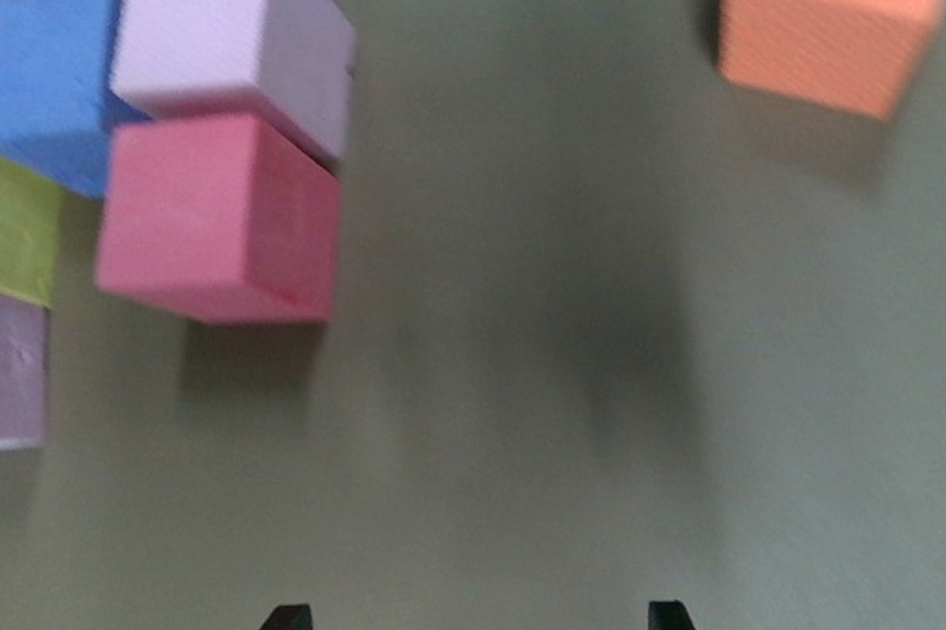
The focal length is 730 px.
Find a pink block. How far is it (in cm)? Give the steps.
Location: (221, 218)
Edges: (105, 208), (337, 227)
Span in the image = sqrt((337 - 105)**2 + (227 - 208)**2) = 233 px
Actual span ~ 8.2 cm
Distance = focal length * actual span / span in the image = 730 * 8.2 / 233 = 25.7 cm
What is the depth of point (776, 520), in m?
0.244
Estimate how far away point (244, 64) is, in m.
0.244
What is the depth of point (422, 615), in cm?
26.6
